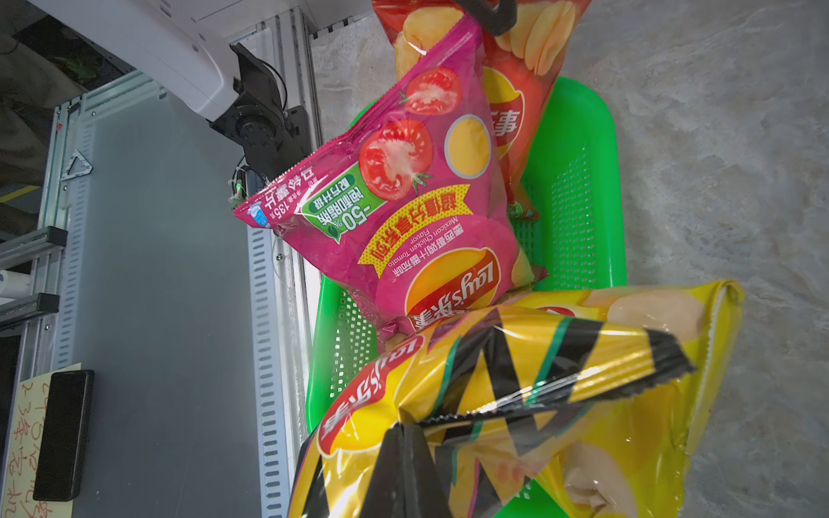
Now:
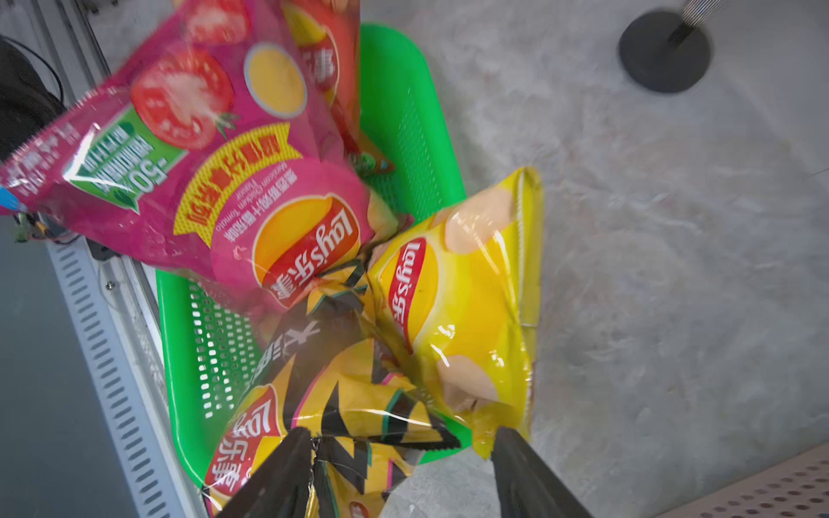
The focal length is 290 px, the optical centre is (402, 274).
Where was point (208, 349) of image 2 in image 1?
[345, 340]
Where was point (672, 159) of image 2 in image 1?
out of view
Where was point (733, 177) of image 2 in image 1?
out of view
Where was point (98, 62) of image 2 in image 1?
[308, 75]
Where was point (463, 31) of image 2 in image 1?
[657, 79]
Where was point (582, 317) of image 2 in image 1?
[737, 448]
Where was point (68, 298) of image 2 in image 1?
[250, 258]
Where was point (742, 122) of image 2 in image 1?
out of view
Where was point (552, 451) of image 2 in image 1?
out of view
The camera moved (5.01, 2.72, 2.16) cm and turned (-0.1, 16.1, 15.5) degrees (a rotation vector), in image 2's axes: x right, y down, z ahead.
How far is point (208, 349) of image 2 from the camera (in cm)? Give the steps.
Match in image 1: (345, 340)
Lens distortion: small
Corrected for the turn = (345, 340) rotated by (0.1, -16.1, -15.5) degrees = (277, 371)
Shift in x = 277 - 208 = 69 px
Pixels from centre = 277 - 402 = -125 px
Depth = (focal length * move right - pixels from centre * move ahead) / shift = (290 * 5.01 - (-125) * 2.16) / 69 = (1452.9 - (-270)) / 69 = 1722.9 / 69 = 25.0 cm
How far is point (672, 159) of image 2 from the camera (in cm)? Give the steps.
Match in image 1: out of view, so can't triangulate
Estimated depth ~ 37.0 cm
